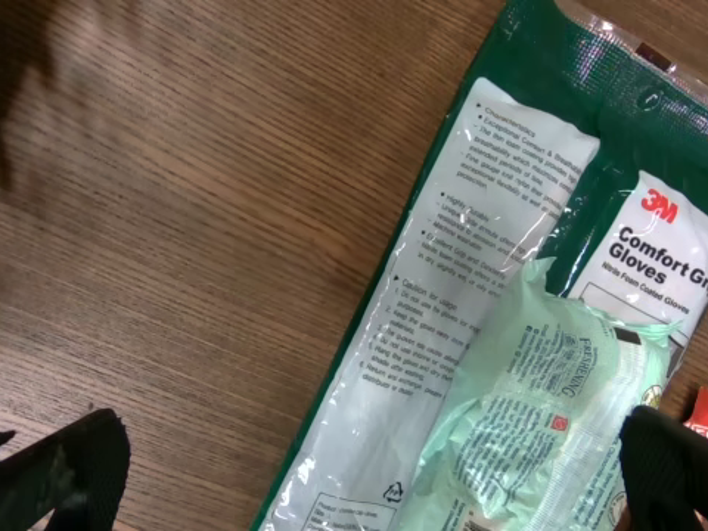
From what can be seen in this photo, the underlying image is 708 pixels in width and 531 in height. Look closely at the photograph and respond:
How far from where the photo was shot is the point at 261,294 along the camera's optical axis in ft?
0.59

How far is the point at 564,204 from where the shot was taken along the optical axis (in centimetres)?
17.1

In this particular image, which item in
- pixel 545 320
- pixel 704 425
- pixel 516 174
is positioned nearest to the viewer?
pixel 545 320

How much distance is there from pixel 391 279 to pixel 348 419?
5.1 cm

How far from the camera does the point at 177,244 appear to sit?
17.5cm

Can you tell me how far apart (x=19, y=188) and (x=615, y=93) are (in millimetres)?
220

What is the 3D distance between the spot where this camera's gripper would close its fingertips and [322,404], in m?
0.09

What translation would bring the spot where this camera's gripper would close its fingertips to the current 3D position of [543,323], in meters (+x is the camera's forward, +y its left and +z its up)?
(0.047, -0.054, 0.016)

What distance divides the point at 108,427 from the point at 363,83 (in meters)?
0.14

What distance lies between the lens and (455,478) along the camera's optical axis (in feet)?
0.52

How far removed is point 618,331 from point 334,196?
108 millimetres

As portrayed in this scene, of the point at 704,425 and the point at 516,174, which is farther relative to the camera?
the point at 704,425

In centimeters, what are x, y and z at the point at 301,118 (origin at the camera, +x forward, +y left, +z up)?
(17.5, 1.9, 5.3)

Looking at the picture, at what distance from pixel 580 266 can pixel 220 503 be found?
164 mm

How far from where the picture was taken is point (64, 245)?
17.2 centimetres

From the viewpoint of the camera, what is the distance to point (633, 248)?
175 millimetres

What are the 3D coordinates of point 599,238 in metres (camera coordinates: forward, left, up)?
(0.174, -0.092, 0.010)

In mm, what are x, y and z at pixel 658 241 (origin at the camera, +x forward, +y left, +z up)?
(175, -116, 9)

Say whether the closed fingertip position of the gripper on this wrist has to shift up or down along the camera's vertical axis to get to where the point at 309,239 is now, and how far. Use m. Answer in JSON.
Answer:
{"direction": "up", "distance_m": 0.043}

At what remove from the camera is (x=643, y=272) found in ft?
0.58

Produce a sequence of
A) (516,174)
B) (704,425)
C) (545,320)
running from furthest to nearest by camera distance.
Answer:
(704,425) → (516,174) → (545,320)

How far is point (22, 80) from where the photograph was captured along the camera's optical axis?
0.17 m

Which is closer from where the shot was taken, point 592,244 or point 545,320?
point 545,320

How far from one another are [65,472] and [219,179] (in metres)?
0.12

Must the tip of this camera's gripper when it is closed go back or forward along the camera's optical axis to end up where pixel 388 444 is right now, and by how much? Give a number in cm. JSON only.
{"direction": "forward", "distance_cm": 7.0}

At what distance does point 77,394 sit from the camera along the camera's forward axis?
17.8 cm
